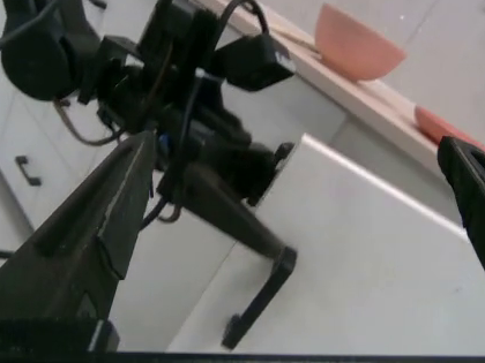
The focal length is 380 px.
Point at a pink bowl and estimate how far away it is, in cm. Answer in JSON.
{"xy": [359, 53], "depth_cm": 52.6}
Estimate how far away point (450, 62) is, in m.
0.905
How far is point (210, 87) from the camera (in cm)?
28.5
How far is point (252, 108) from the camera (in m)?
0.530
